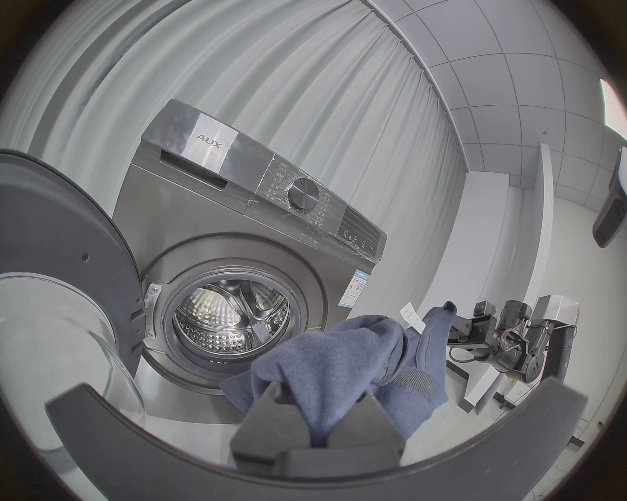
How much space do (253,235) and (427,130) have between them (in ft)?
6.428

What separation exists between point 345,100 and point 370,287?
1334 millimetres

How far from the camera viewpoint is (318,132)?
795 millimetres

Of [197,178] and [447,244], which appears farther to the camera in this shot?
[447,244]

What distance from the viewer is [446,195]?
170.1 centimetres

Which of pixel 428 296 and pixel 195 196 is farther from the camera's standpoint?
pixel 428 296

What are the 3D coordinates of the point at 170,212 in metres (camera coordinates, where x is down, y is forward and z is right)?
(-0.058, 0.217, -0.225)

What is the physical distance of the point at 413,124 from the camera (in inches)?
45.06

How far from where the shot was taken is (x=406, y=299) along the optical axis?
1713mm

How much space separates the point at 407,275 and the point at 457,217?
148.6 cm

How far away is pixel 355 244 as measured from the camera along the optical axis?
396mm

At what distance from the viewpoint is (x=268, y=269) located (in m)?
0.335

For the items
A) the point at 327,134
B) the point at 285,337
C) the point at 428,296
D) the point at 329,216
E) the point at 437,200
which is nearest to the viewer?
the point at 329,216

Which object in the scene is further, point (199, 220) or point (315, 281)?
point (315, 281)

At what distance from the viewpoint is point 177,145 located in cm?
18.5

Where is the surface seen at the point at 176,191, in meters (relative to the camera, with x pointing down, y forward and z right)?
(-0.091, 0.212, -0.212)

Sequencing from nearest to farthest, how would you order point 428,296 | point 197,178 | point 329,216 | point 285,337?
point 197,178 → point 329,216 → point 285,337 → point 428,296

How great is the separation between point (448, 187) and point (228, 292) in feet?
8.252

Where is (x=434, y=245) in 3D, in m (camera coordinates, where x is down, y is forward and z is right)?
(-0.053, 1.761, 1.446)

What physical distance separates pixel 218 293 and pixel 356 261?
0.505 meters

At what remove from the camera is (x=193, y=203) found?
229 mm

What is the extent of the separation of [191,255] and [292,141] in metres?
0.734

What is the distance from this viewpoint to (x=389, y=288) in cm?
146.1
